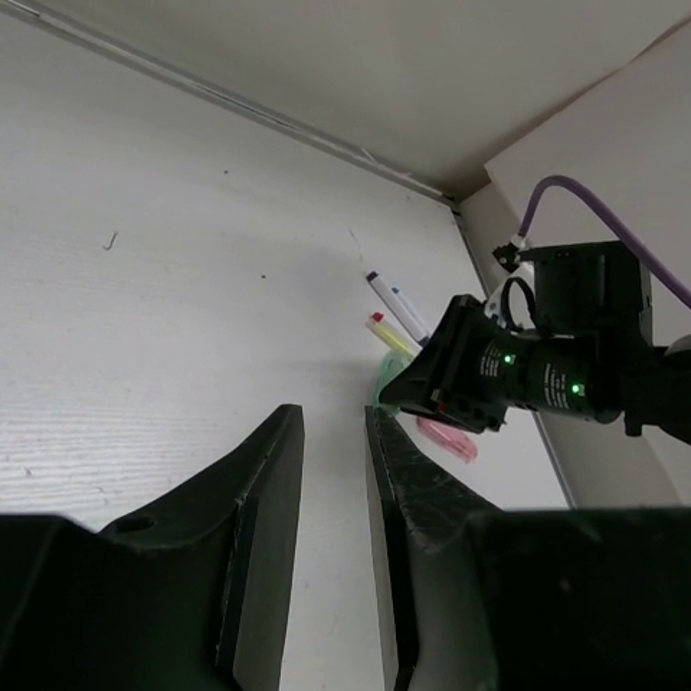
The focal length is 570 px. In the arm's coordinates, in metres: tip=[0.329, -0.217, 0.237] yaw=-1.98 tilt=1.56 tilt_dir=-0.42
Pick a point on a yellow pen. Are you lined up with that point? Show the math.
Yellow pen: at (376, 324)
Where the gripper would land, going straight down: (43, 591)
Gap right in the picture ≈ 0.231 m
Gap up in the picture ≈ 0.301 m
Picture right, in the arm's axes = (cos(yaw), sin(yaw)) = (cos(-1.98), sin(-1.98)) = (-0.398, -0.917)
Picture up, in the arm's axes = (-sin(yaw), cos(yaw)) = (0.917, -0.398)
Move = gap right × picture right + gap up × picture up = 0.231 × (-0.398, -0.917) + 0.301 × (0.917, -0.398) = (0.184, -0.332) m
Target = tip + move = (0.329, -0.217) + (0.184, -0.332) = (0.513, -0.549) m
Length of the move = √(0.184² + (-0.332)²) = 0.380 m
Lined up (within 0.02 m)? 0.380 ≥ 0.02, so no
